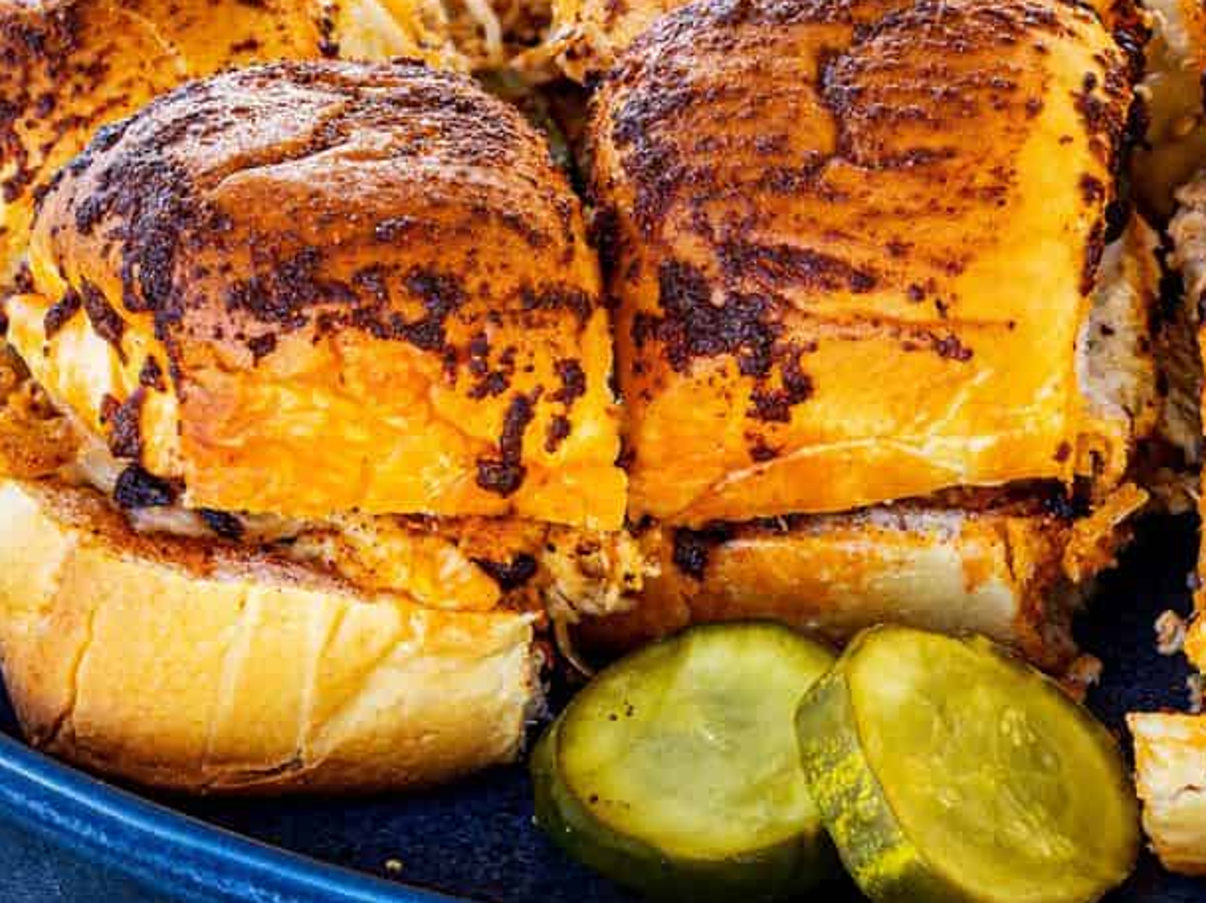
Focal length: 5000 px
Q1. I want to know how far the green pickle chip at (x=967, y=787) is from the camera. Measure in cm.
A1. I'd say 42.7 centimetres.

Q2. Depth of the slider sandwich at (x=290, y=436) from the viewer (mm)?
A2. Estimated at 434 millimetres.

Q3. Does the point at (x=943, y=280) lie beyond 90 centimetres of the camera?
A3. No.

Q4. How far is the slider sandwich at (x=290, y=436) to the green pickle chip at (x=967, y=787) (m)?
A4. Just about 0.066 metres.

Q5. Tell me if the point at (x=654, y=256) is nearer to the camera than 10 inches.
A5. No.

